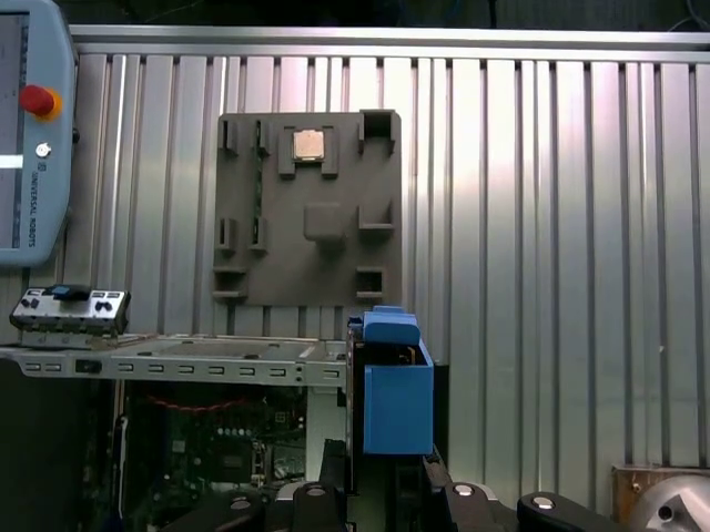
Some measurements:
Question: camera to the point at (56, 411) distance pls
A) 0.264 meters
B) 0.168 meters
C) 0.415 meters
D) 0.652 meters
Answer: C) 0.415 meters

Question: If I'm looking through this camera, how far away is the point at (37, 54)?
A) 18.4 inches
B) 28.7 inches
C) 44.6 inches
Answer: A) 18.4 inches

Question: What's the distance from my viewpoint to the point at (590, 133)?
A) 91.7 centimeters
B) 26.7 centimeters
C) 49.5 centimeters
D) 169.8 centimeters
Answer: C) 49.5 centimeters

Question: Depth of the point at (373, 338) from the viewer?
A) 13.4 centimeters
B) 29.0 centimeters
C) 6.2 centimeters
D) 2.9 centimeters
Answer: A) 13.4 centimeters

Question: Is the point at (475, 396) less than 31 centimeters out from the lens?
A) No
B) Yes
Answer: A) No

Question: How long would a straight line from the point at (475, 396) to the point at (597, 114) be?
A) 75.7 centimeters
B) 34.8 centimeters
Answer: B) 34.8 centimeters

